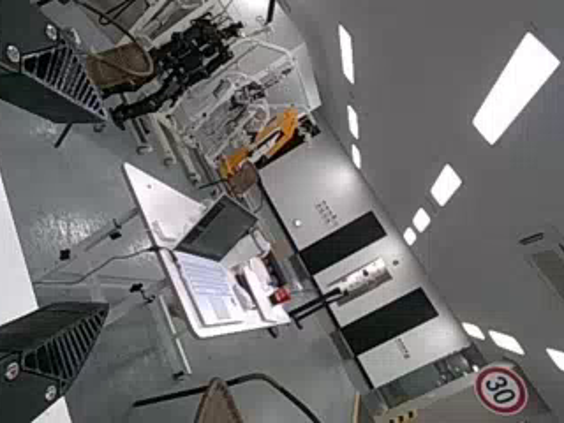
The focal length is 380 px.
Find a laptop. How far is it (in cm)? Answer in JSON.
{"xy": [228, 221], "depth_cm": 128.1}
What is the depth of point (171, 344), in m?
2.28
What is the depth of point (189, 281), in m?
1.11
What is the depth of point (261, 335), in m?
4.07
